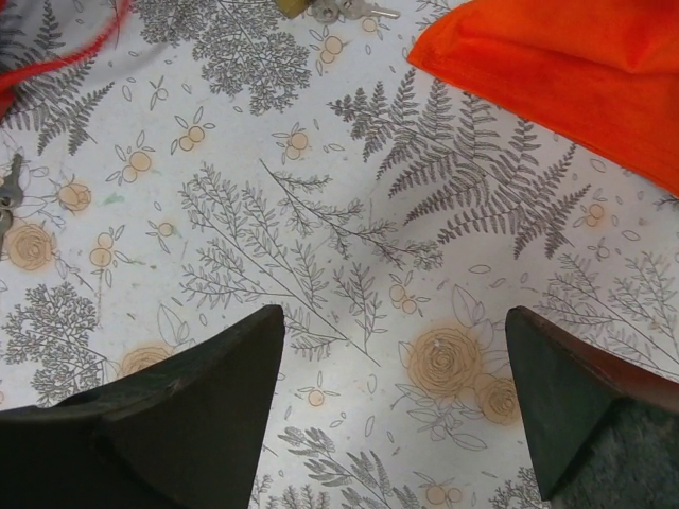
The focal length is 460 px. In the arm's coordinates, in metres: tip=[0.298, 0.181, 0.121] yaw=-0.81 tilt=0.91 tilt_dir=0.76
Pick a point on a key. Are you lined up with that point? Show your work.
Key: at (0, 217)
Spot straight below the gripper: (399, 297)
Offset right in the picture ≈ -0.235 m
Offset up in the picture ≈ 0.049 m
Picture right, in the arm's axes = (cos(yaw), sin(yaw)) = (cos(-0.81), sin(-0.81)) = (0.689, -0.724)
Picture up, in the arm's axes = (-sin(yaw), cos(yaw)) = (0.724, 0.689)
Move = offset right × picture right + offset up × picture up = -0.235 × (0.689, -0.724) + 0.049 × (0.724, 0.689) = (-0.126, 0.204) m
Target = tip + move = (0.298, 0.181) + (-0.126, 0.204) = (0.172, 0.385) m
Distance to move = √((-0.126)² + 0.204²) = 0.240 m
Lined up (within 0.02 m)? 0.240 ≥ 0.02, so no
